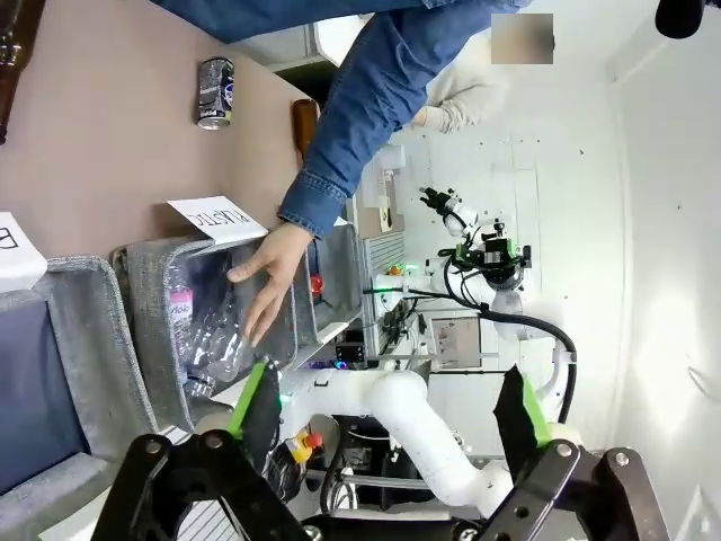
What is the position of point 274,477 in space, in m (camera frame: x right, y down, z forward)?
(-0.221, 0.516, 0.948)

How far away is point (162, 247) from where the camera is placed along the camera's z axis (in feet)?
1.39

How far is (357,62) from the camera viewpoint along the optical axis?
0.53 m

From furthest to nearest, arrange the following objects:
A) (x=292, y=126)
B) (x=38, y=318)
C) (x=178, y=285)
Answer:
(x=292, y=126), (x=178, y=285), (x=38, y=318)

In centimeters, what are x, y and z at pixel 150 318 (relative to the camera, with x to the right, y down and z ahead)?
(-22.6, 4.5, 39.8)

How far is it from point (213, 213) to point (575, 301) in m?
3.24

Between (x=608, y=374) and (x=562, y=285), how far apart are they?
921 millimetres

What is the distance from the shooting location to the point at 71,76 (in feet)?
1.11

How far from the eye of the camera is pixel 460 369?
9.032 ft

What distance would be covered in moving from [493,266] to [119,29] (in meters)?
0.76

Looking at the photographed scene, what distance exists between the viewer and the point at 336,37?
1.27 m

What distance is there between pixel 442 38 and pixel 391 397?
68.3 cm

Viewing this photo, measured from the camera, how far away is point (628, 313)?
2869 mm

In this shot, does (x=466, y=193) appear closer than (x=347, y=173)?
No

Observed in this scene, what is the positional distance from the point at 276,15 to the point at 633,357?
336.3 cm

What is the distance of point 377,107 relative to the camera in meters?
0.54

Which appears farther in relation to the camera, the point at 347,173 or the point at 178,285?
the point at 347,173

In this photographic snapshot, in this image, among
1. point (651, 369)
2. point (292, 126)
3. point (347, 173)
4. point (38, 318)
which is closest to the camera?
point (38, 318)

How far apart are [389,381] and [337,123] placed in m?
0.55

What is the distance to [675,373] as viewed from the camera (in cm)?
202.7

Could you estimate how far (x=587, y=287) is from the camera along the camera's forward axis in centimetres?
302.6

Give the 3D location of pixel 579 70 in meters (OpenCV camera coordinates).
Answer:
(1.828, -1.717, 2.759)

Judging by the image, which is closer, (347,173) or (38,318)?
(38,318)
